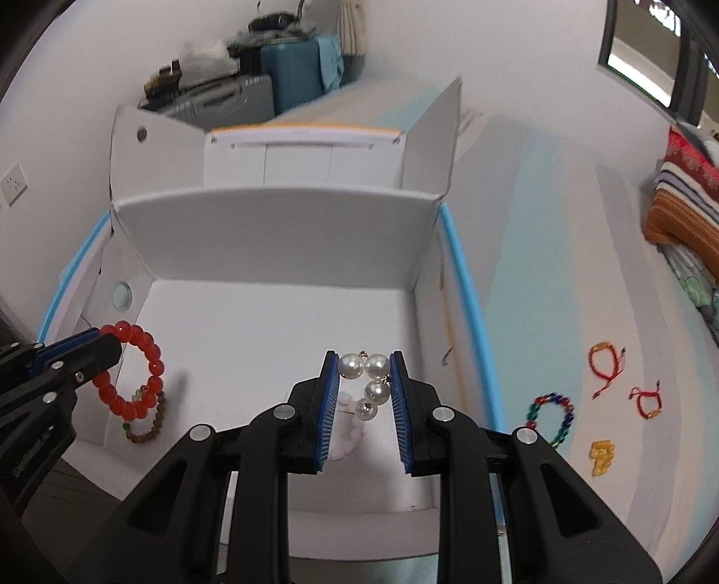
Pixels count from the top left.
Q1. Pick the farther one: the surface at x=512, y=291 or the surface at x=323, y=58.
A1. the surface at x=323, y=58

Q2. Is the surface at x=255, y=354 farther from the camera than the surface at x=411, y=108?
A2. no

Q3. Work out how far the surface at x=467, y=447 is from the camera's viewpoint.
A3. approximately 2.5 inches

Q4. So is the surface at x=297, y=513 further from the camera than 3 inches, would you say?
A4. yes

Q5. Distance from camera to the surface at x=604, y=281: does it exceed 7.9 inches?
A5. yes

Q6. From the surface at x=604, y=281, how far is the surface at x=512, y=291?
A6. approximately 9.6 inches

